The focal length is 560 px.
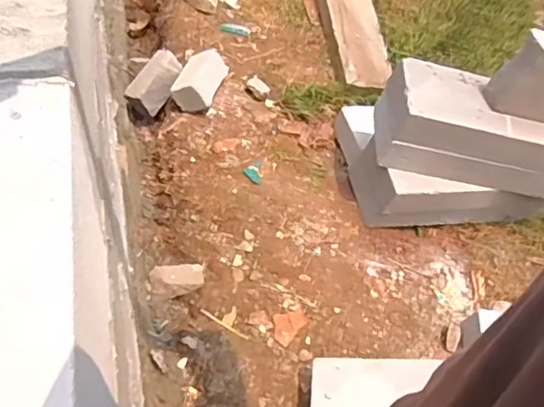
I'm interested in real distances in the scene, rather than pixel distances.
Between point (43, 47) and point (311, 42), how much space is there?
66.49 inches

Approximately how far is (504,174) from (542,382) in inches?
49.97

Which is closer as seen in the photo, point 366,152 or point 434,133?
point 434,133

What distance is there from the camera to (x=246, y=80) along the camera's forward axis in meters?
1.829

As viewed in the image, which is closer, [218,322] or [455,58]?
[218,322]

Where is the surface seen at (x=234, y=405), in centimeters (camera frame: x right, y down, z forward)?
(-8.3, 45.2, 124.4)

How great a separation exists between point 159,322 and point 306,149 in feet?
2.252

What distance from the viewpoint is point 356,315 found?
4.692 feet

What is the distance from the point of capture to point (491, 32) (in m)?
2.042

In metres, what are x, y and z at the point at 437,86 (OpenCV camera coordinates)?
(0.404, -0.284, 1.355)

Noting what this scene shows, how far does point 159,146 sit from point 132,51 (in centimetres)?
69.8

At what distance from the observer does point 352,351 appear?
1.384 metres

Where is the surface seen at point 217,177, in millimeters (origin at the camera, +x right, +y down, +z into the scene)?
(-153, -74, 1556)

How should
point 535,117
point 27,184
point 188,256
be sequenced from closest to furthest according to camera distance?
point 27,184 → point 535,117 → point 188,256

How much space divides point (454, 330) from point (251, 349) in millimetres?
523

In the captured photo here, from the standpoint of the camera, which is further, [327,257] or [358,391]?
[327,257]

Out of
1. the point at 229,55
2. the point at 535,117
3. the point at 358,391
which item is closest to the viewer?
the point at 358,391

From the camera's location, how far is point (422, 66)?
4.480 feet

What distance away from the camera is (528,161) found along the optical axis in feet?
4.609

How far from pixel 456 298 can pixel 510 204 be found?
33.5cm

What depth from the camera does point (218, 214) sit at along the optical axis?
1478mm

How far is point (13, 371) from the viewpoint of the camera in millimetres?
255

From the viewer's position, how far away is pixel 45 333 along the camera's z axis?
26.9 cm
